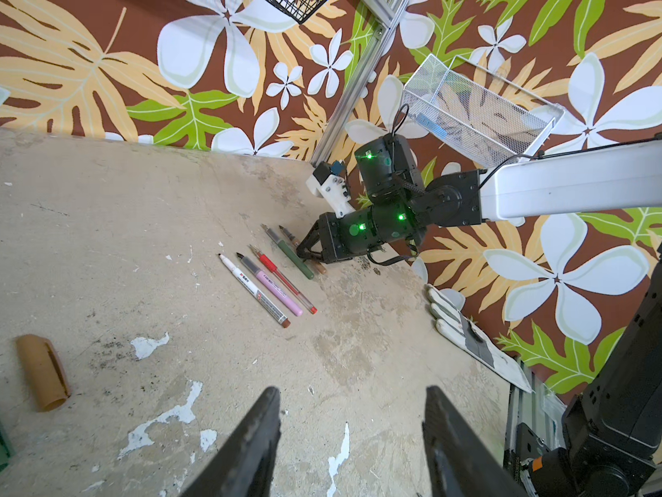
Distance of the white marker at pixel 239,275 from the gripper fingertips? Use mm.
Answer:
306 millimeters.
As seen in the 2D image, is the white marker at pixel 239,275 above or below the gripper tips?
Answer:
Above.
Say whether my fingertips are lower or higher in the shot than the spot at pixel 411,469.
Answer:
Higher.
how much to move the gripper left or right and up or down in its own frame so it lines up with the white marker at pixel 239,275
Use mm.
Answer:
147 millimeters to the left; 108 millimeters down.
